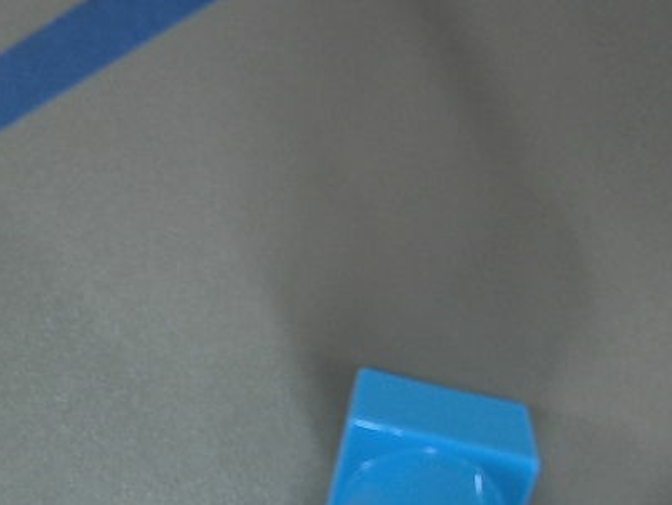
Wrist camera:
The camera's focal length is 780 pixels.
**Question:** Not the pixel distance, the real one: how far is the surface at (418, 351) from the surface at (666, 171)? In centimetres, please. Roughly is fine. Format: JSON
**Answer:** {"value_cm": 5}

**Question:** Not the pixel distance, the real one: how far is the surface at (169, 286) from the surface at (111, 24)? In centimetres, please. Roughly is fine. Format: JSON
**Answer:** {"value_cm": 5}

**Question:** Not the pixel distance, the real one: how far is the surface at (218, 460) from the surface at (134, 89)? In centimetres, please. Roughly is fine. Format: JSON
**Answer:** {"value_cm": 8}

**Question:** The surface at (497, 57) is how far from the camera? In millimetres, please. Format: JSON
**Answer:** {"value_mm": 130}

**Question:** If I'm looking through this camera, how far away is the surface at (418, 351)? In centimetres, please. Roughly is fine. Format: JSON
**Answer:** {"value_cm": 15}

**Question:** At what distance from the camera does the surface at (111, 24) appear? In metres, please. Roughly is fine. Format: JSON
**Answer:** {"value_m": 0.14}

